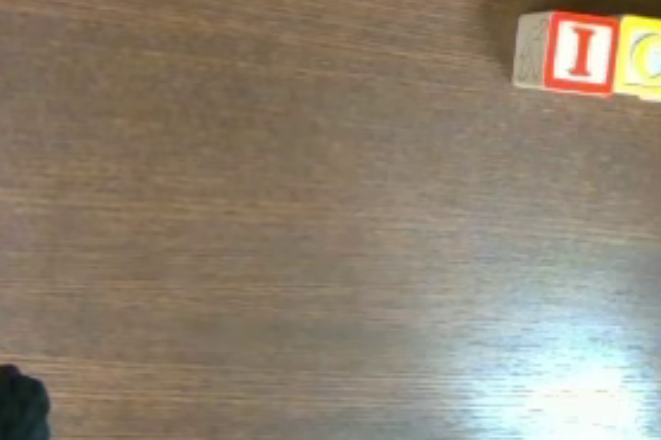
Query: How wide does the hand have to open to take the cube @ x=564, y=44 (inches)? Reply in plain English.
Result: Around 1.5 inches, I'd say.
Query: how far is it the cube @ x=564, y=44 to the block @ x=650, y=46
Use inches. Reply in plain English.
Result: It comes to 1.4 inches.
